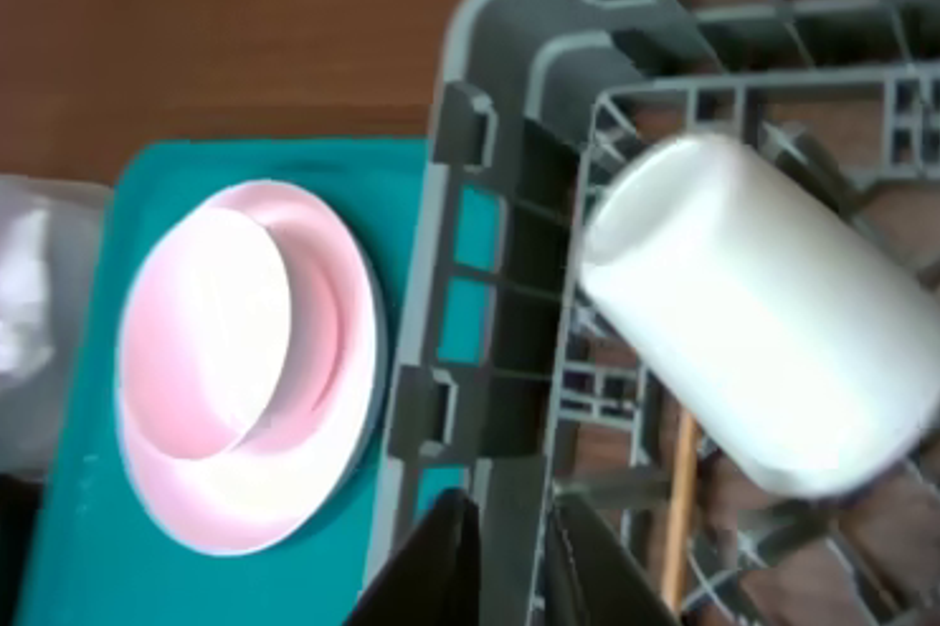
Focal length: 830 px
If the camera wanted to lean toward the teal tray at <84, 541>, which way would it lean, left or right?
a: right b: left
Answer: b
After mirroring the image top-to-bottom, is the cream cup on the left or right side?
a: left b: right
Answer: b
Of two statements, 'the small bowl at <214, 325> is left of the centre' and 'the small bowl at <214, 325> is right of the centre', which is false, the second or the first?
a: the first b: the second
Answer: b
